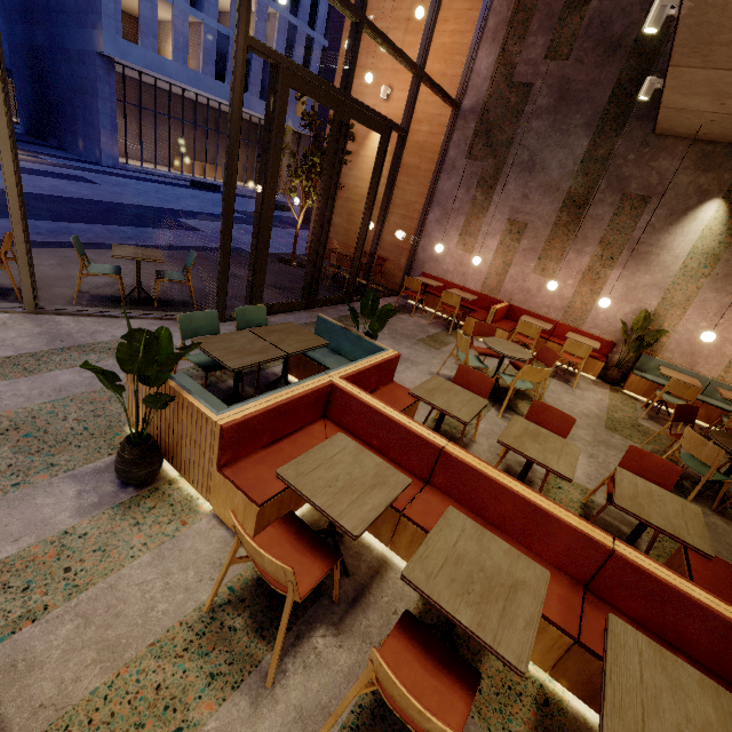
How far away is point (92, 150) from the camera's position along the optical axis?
2416 centimetres

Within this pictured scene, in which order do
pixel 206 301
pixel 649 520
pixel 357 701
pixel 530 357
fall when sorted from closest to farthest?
pixel 357 701, pixel 649 520, pixel 530 357, pixel 206 301

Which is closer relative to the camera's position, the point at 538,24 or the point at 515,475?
the point at 515,475

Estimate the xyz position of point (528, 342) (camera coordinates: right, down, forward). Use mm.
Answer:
(3343, -481, 7508)

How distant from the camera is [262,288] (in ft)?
20.4

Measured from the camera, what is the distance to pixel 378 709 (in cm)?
195

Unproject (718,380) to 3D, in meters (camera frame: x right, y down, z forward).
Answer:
(6.87, 0.28, 7.12)

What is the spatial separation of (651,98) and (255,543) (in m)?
9.63

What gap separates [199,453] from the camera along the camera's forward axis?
8.80ft

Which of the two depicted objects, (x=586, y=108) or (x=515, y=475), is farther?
(x=586, y=108)

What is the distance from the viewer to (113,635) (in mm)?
1951

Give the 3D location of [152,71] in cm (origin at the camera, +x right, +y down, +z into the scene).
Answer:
(-1343, -1855, 2305)

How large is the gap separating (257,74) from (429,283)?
29907 mm

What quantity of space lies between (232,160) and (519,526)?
17.2 feet

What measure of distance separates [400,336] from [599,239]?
4.73m

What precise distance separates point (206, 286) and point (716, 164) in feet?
31.4

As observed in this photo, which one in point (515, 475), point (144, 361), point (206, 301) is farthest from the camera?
point (206, 301)

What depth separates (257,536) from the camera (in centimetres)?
215

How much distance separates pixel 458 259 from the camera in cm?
946

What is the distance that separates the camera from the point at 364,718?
74.7 inches

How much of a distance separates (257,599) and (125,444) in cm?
144

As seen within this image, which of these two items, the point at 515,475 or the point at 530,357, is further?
the point at 530,357

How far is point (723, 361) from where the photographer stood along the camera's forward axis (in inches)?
277
